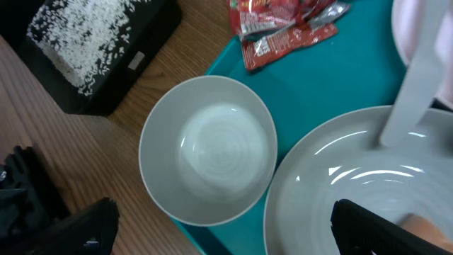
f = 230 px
the teal tray at (337, 77) L-R distance from jaws - 10.2 cm to the right
the white utensil at (423, 77) left or right of hand - right
the small white bowl at (208, 145) left-right offset from the gripper axis - 1.7 cm to the left
the rice-strewn black tray at (154, 21) left or right of hand - left
the white utensil at (423, 77) ahead of fingertips along the approach axis - 9.2 cm
the red wrapper at (263, 50) offset from gripper (L/R) - 3.6 cm to the right
